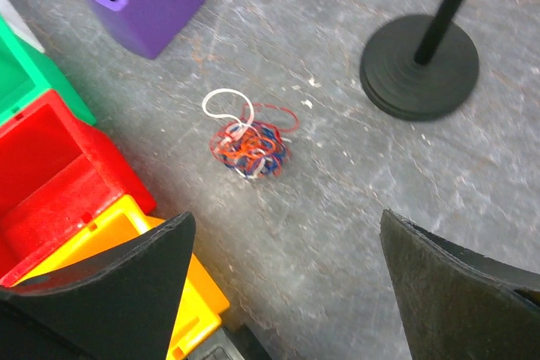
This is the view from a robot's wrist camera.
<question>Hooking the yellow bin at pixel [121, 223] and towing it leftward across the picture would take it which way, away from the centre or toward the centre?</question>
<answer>away from the centre</answer>
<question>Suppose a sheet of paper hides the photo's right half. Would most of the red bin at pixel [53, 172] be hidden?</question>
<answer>no</answer>
